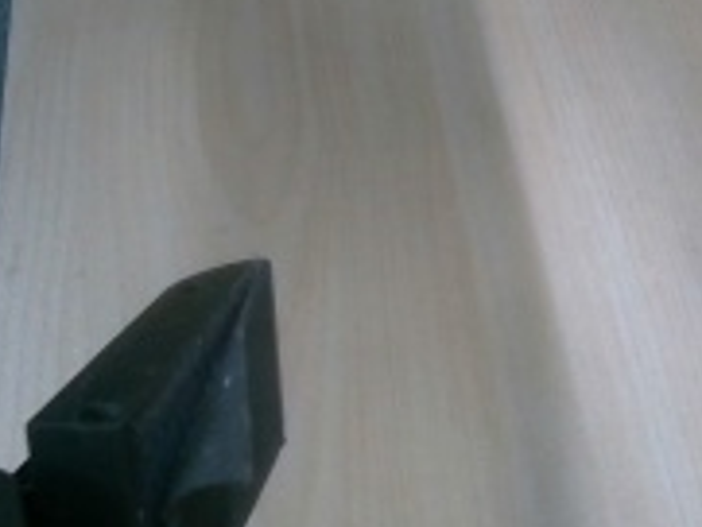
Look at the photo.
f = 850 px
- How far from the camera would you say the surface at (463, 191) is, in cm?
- The distance between the lens and the surface at (463, 191) is 20 centimetres.
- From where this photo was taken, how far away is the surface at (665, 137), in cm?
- The range from the camera to the surface at (665, 137) is 21 centimetres.
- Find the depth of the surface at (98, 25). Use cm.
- The camera depth at the surface at (98, 25) is 24 centimetres.
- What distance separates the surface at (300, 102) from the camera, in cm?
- From the viewpoint of this photo, the surface at (300, 102) is 22 centimetres away.
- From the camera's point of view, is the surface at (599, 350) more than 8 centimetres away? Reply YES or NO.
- YES.
